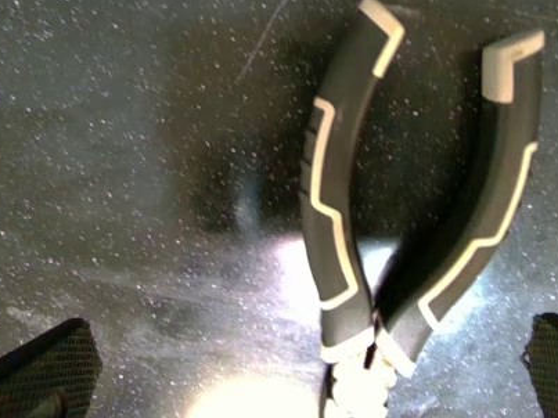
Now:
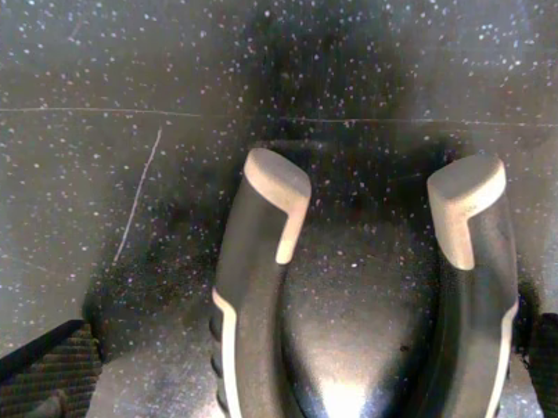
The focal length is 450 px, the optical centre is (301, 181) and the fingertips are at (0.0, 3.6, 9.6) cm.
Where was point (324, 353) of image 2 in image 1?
[378, 186]
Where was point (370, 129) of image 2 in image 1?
[447, 6]
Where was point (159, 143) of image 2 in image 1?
out of view
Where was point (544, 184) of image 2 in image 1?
out of view
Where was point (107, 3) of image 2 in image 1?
out of view
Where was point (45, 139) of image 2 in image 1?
out of view
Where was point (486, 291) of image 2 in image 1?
[517, 124]
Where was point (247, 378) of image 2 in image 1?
[331, 168]
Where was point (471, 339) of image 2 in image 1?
[499, 163]
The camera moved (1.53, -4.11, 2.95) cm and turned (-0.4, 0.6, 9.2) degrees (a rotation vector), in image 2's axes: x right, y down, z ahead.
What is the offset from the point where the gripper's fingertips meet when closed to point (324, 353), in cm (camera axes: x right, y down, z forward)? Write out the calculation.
In image 1: (378, 186)
Lens distortion: small
Without the rotation = (378, 186) rotated by (0.4, -0.6, -9.2) degrees = (373, 171)
Parallax in y = 171 - 353 = -182 px
Pixels from centre = 171 - 181 = -10 px
Depth = (focal length × move down - pixels from centre × move ahead) / parallax = (450 × (-4.11) - (-10) × 2.95) / (-182) = (-1849.5 - (-29.5)) / (-182) = -1820 / (-182) = 10.0 cm
Right of the camera = (x - centre x) × depth / focal length = (324 - 301) × 10.0 / 450 = 0.5 cm
Down from the camera = (y - centre y) × depth / focal length = (353 - 181) × 10.0 / 450 = 3.8 cm
Offset = (right, down, depth) - fingertips = (0.5, 3.8, 10.0) - (0.0, 3.6, 9.6) = (0.5, 0.2, 0.4) cm
If I closed now, would that point be between the fingertips? yes
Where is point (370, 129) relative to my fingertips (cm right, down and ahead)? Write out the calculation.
In image 1: (447, 6)
Lens distortion: small
Without the rotation = (447, 6) rotated by (0.4, -0.6, -9.2) degrees = (412, -18)
Parallax in y = -18 - 129 = -147 px
Pixels from centre = -18 - 181 = -199 px
Depth = (focal length × move down - pixels from centre × move ahead) / parallax = (450 × (-4.11) - (-199) × 2.95) / (-147) = (-1849.5 - (-587.05)) / (-147) = -1262.45 / (-147) = 8.6 cm
Right of the camera = (x - centre x) × depth / focal length = (370 - 301) × 8.6 / 450 = 1.3 cm
Down from the camera = (y - centre y) × depth / focal length = (129 - 181) × 8.6 / 450 = -1.0 cm
Offset = (right, down, depth) - fingertips = (1.3, -1.0, 8.6) - (0.0, 3.6, 9.6) = (1.3, -4.6, -1.0) cm
If I closed now, would that point be between the fingertips? no
